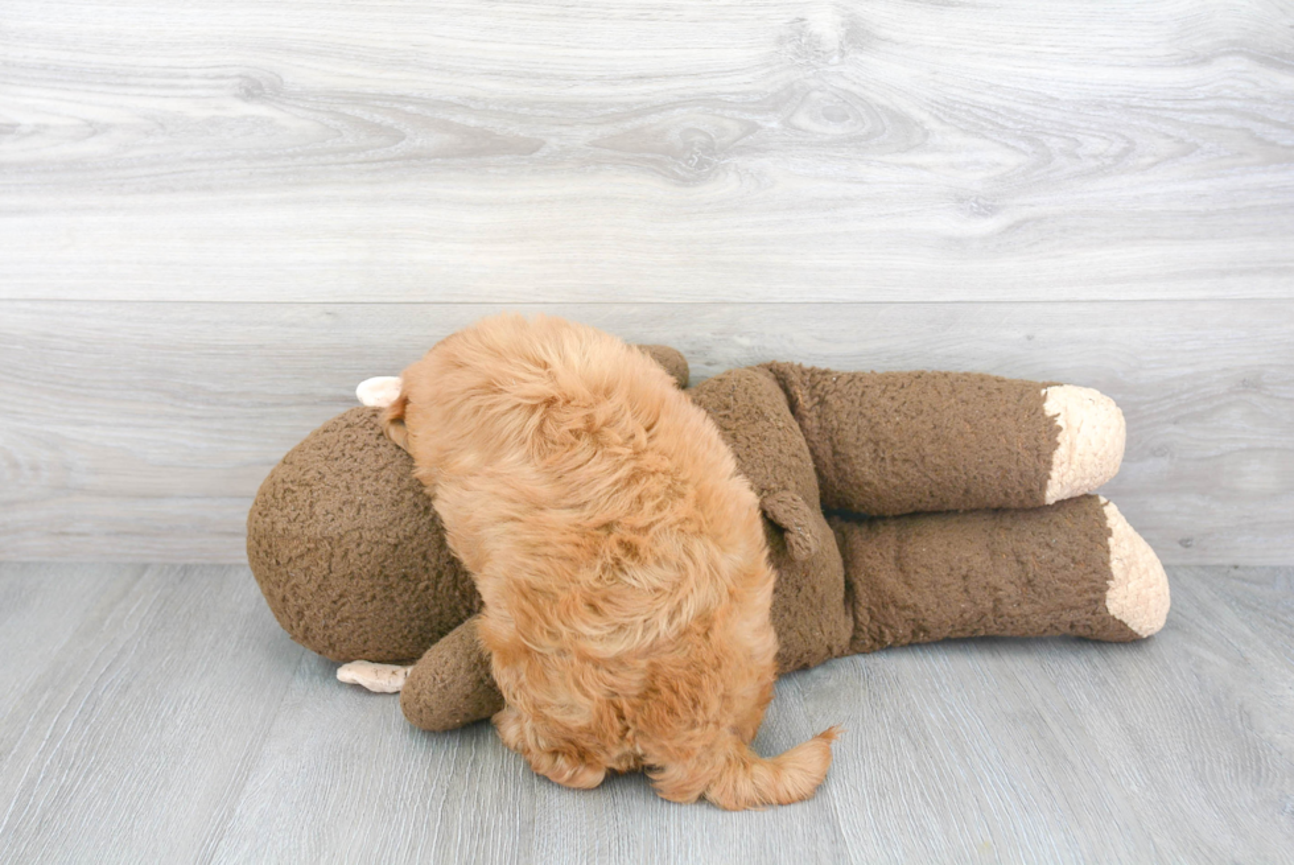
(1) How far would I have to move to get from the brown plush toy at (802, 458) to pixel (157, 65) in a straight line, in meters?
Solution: I'd say 0.465 m.
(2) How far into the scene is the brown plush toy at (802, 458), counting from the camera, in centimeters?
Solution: Close to 69.6 cm.
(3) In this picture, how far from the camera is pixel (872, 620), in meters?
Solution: Maybe 0.718 m.
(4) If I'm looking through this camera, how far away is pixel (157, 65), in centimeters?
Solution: Close to 71.5 cm.
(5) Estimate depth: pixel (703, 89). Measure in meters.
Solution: Approximately 0.713 m.
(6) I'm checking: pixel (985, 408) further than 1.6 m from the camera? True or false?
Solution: false
